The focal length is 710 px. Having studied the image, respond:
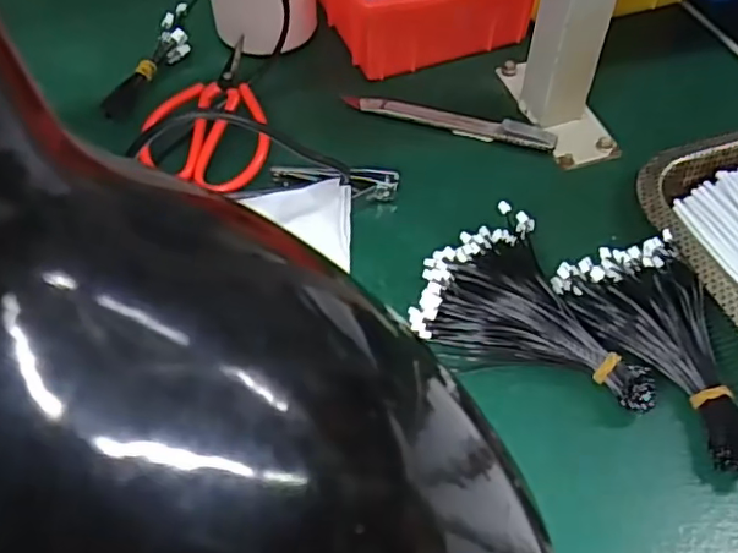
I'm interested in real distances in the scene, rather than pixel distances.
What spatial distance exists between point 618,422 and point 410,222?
0.157 metres

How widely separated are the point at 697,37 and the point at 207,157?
36.2 centimetres

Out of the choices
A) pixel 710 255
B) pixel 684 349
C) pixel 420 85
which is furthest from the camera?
pixel 420 85

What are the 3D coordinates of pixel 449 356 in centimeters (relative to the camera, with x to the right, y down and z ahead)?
(4.0, 4.0, 35.0)

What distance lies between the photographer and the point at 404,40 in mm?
453

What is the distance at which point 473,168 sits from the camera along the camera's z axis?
1.418ft

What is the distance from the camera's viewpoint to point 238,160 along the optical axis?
16.80 inches

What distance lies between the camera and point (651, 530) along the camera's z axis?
1.000 ft

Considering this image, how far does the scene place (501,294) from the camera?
1.165 ft

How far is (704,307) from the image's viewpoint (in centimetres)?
35.1

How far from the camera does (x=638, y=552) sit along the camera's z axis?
11.77 inches

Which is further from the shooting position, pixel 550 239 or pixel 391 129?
pixel 391 129

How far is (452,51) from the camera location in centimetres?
48.2

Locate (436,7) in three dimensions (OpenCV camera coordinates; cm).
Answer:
(4.2, -16.8, 44.0)

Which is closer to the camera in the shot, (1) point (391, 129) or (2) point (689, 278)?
(2) point (689, 278)

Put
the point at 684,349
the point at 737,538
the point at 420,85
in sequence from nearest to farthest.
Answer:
the point at 737,538, the point at 684,349, the point at 420,85

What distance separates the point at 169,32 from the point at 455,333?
0.964 feet

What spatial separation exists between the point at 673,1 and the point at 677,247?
249 mm

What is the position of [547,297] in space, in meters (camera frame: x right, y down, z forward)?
(0.089, 0.011, 0.351)

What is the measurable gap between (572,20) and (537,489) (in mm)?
251

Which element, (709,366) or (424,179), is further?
(424,179)

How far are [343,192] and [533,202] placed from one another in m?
0.112

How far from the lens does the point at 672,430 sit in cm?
33.0
